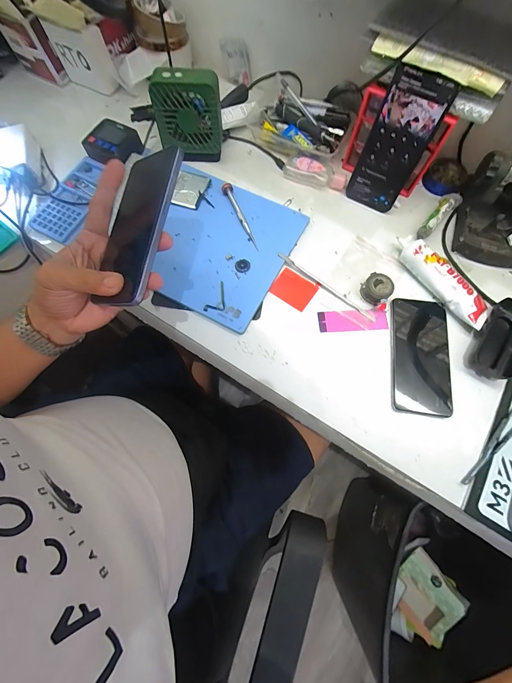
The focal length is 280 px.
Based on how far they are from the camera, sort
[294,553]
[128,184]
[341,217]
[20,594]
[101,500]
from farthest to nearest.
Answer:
[341,217] > [294,553] > [128,184] > [101,500] > [20,594]

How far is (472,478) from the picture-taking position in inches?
12.99

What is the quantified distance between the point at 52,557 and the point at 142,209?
0.324 m

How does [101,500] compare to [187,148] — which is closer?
[101,500]

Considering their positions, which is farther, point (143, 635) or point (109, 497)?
point (109, 497)

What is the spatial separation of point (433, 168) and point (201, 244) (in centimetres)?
40.3

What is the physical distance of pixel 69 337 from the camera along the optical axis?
33.1 cm

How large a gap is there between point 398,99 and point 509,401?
0.402 m

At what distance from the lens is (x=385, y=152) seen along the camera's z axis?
401 millimetres

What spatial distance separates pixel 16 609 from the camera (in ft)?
0.534

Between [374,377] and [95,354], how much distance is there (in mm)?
552

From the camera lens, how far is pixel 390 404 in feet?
1.188

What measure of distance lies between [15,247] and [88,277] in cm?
30.3

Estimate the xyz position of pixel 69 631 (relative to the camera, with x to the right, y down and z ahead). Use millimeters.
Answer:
(-115, 179, 175)

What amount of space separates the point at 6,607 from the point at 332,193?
56.2cm

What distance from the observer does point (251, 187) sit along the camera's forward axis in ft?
1.566

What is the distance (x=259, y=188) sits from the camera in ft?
1.555

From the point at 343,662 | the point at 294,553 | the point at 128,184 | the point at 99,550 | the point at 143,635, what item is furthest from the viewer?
the point at 343,662

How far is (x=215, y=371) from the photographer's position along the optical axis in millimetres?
1090

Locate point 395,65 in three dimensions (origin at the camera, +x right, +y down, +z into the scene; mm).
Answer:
(167, -330, 341)

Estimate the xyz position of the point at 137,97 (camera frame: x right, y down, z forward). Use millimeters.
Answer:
(-221, -453, 529)

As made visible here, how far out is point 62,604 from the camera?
0.182 m

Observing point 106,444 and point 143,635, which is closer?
point 143,635
